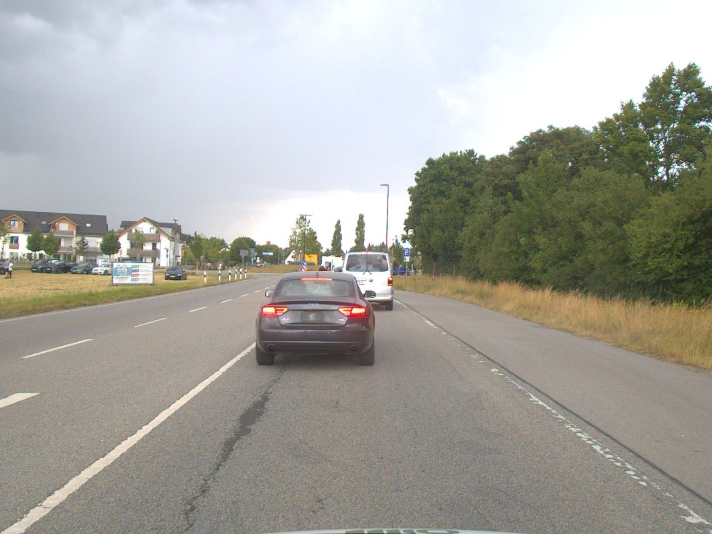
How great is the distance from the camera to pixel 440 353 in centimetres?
1266

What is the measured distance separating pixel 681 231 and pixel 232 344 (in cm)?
1678

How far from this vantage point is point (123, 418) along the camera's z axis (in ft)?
23.6

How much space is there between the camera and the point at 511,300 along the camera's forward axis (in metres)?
29.6

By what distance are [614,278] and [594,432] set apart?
23.4 m

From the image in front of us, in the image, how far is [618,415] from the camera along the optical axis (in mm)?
7570

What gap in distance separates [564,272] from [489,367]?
2435 centimetres

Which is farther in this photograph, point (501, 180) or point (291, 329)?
point (501, 180)

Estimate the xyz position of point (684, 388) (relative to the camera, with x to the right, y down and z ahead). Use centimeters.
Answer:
(448, 158, 976)

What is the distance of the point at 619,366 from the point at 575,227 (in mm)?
23956

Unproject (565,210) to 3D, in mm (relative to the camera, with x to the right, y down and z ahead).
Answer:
(10370, -2643, 35368)

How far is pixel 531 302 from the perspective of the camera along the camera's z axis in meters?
26.7

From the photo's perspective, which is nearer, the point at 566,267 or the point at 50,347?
the point at 50,347

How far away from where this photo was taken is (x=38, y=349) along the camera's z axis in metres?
13.0

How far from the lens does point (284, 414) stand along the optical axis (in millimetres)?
7460

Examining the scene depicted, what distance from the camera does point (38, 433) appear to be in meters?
6.64

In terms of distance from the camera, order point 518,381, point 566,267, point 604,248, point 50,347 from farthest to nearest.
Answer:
1. point 566,267
2. point 604,248
3. point 50,347
4. point 518,381

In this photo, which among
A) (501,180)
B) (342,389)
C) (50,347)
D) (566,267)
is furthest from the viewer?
(501,180)

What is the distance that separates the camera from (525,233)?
3969cm

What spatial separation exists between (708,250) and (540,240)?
1238 cm

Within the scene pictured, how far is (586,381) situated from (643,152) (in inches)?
1290

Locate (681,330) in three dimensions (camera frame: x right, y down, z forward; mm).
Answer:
(7300, 1365, 16056)

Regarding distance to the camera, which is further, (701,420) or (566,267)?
(566,267)
